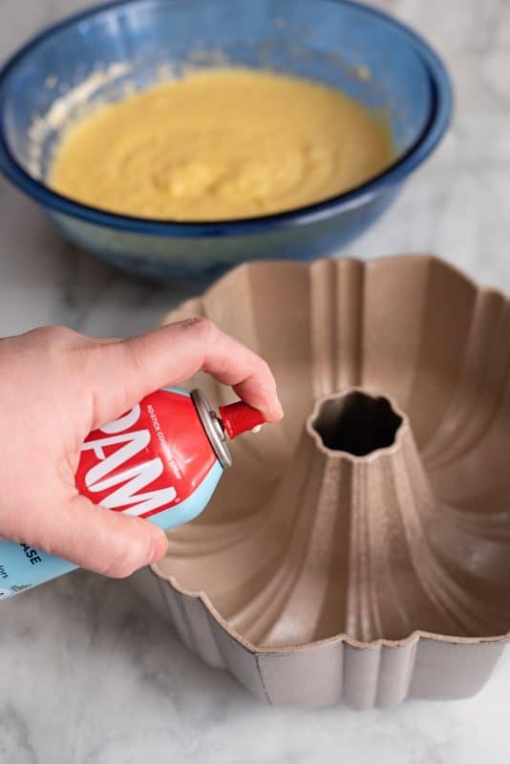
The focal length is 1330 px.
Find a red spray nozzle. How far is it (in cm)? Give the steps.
Location: (240, 418)
Edge pixels: (221, 418), (263, 417)
Size in pixels = √((263 − 221)² + (418 − 417)²) = 42 px
Actual size ≈ 1.9 cm
Depth = focal length × actual size ÷ size in pixels = 1330 × 1.9 ÷ 42 = 60.2 cm
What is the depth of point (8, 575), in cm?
58.2
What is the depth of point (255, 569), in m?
0.689
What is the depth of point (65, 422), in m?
0.555
